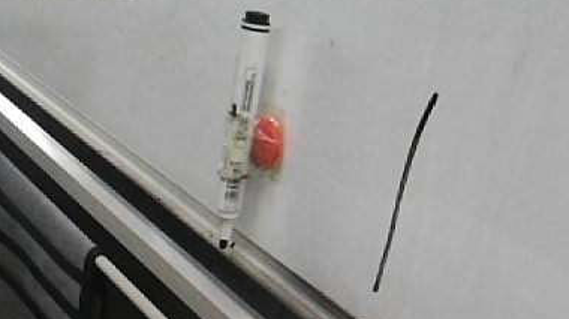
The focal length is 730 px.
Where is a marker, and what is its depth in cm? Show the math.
Position in the image: (255, 26)
Endpoints: (222, 248), (257, 12)
Apparent size = √((257 − 222)² + (248 − 12)²) = 239 px
True size ≈ 13.4 cm
Distance = focal length × true size / apparent size = 730 × 13.4 / 239 = 40.9 cm
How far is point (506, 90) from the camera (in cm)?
29.1
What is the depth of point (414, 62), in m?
0.324
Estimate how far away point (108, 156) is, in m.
0.554
